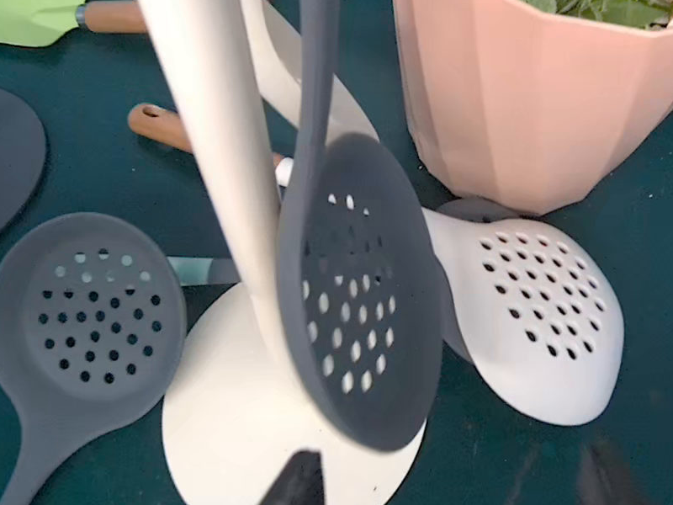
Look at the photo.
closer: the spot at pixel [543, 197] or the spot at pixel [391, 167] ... The spot at pixel [391, 167].
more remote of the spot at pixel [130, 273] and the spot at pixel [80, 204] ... The spot at pixel [80, 204].
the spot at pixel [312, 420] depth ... 33 centimeters.
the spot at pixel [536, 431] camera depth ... 32 centimeters.
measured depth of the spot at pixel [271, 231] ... 18 centimeters.
